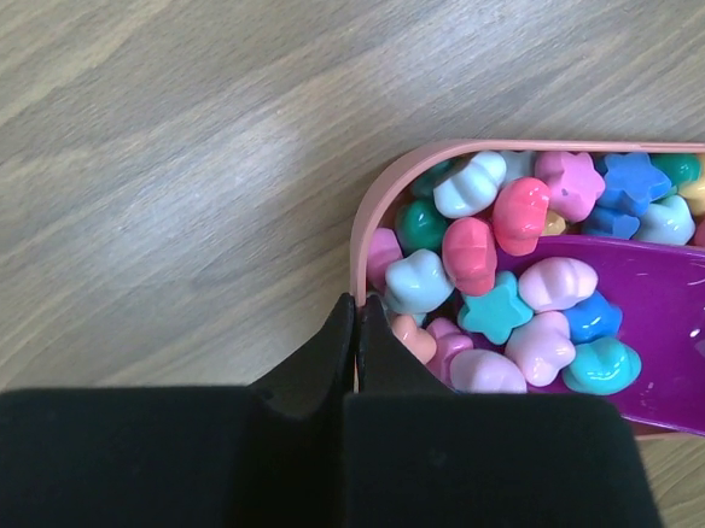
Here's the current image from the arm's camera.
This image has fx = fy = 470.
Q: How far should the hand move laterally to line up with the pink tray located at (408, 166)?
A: right 15 mm
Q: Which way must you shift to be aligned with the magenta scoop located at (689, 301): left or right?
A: right
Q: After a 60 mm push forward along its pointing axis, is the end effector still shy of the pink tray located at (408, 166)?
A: no
